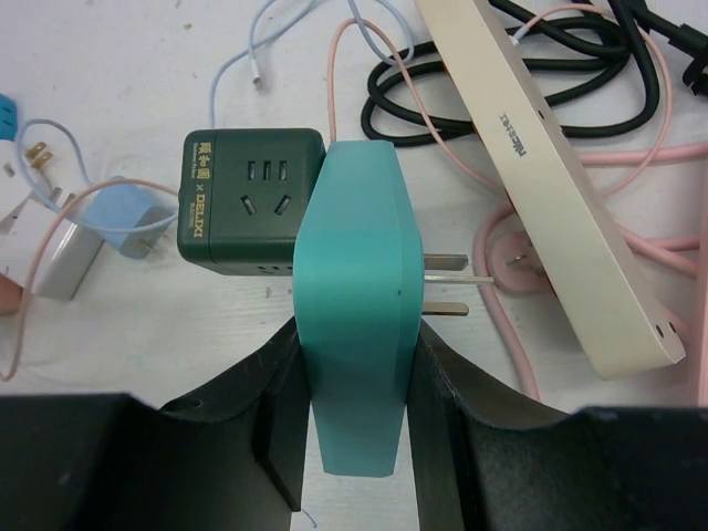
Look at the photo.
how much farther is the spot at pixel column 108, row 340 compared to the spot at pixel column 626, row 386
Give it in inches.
2.9in
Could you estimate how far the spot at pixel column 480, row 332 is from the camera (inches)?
10.0in
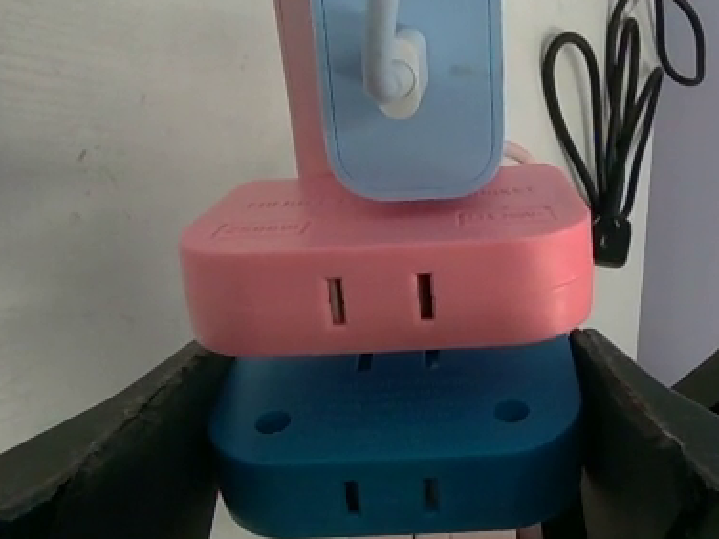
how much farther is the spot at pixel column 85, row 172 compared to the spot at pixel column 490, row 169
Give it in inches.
4.7in
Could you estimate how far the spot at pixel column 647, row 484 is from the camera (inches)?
3.6in
